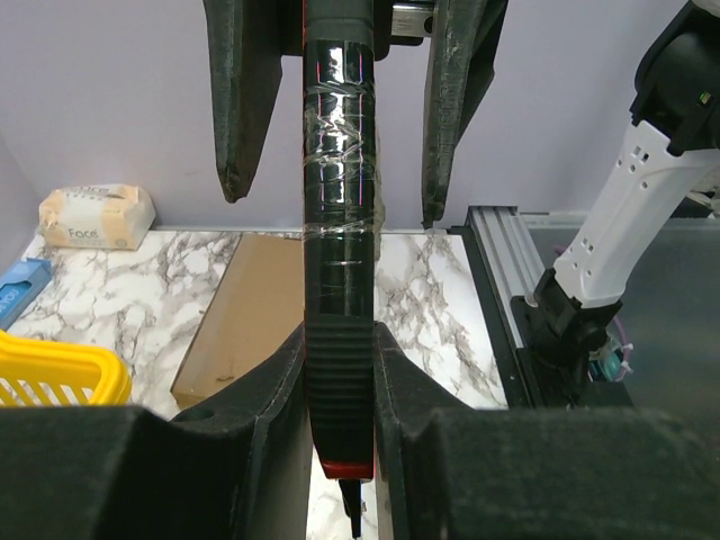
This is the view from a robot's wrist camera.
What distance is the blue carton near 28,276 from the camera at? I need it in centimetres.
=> 61.1 cm
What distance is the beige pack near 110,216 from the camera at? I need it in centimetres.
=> 65.5 cm
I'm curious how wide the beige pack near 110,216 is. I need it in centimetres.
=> 9.8 cm
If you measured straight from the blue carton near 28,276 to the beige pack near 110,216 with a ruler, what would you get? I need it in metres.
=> 0.135 m
